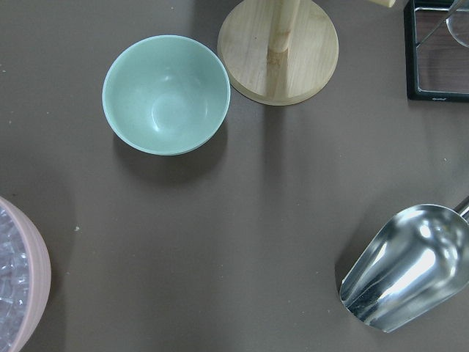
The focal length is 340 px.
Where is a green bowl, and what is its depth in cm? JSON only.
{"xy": [166, 86], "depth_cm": 40.4}
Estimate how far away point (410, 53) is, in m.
0.42
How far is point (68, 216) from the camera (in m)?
0.39
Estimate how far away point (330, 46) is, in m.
0.42
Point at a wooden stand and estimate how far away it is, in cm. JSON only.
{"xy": [279, 44], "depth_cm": 39.5}
